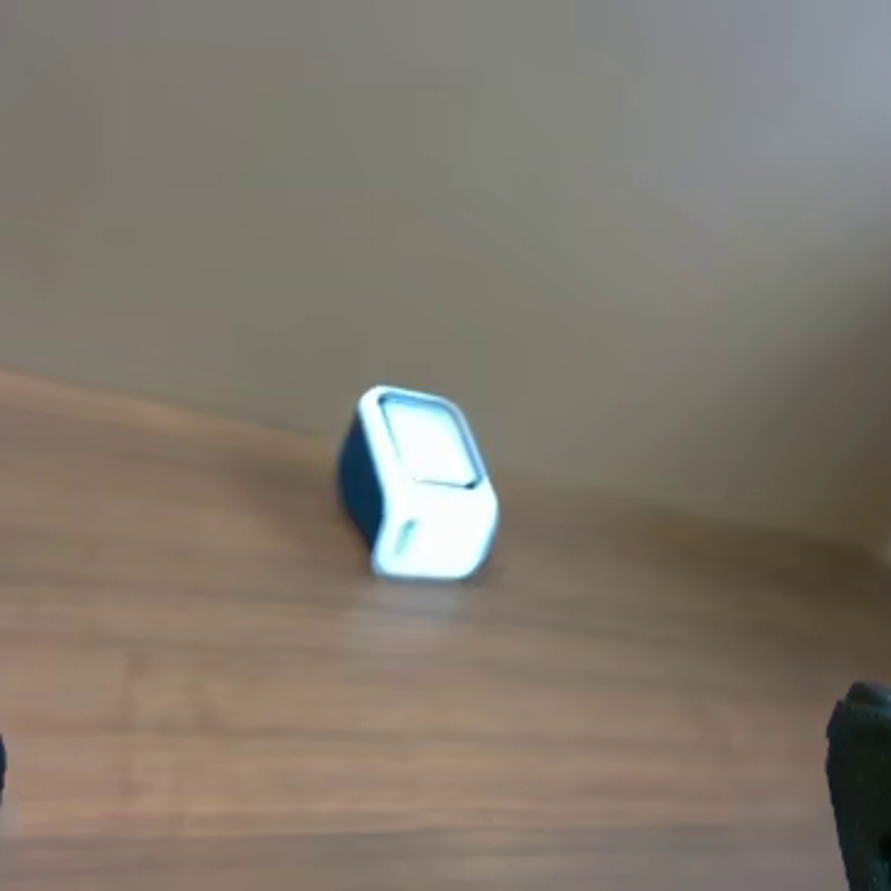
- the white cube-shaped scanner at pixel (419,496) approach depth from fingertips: 0.394 metres
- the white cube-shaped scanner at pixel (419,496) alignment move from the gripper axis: right by 0.001 metres; down by 0.192 metres
